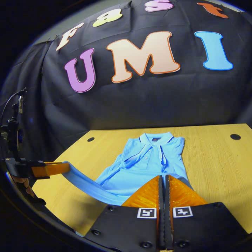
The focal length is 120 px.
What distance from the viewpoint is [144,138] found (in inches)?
21.21

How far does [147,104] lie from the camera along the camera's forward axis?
1.881ft

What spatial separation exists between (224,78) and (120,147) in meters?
0.656

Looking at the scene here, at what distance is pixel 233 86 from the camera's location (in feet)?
1.097

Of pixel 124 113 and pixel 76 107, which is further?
pixel 76 107

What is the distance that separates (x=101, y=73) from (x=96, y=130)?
17.53 inches

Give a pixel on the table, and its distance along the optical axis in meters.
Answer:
[236,168], 0.198 meters

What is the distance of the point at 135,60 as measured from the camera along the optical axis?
47.5cm

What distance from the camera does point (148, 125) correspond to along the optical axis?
0.640 metres

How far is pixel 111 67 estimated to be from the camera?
535 millimetres

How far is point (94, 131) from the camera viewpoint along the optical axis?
2.681 ft

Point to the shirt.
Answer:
(145, 163)

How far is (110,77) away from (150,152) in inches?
18.98

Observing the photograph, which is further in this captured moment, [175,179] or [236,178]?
[236,178]

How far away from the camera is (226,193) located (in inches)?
6.03

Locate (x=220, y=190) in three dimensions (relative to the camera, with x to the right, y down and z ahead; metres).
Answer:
(0.233, 0.205, 0.172)

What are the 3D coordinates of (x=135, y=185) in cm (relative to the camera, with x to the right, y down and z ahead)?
(1.6, 21.0, 30.8)

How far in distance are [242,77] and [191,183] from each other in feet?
2.078

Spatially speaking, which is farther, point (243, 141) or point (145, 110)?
point (145, 110)
